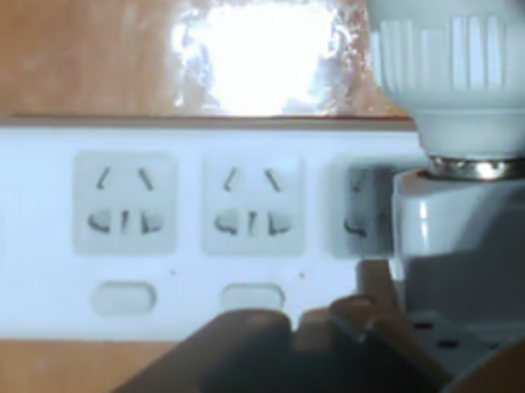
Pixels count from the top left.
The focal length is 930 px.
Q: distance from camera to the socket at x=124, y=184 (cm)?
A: roughly 30.4 cm
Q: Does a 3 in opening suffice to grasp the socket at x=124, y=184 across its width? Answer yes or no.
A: yes
